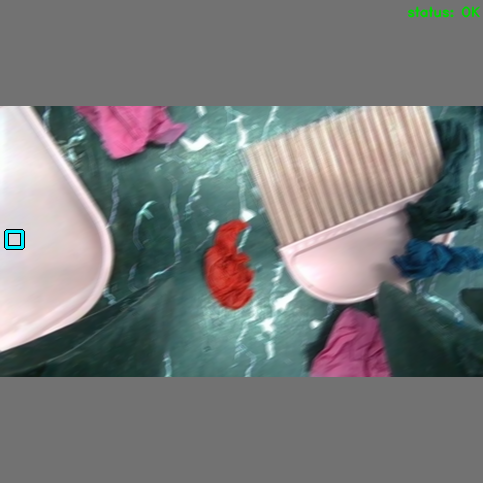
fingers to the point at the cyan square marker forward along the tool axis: 0.056 m
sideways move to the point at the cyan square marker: 0.140 m left
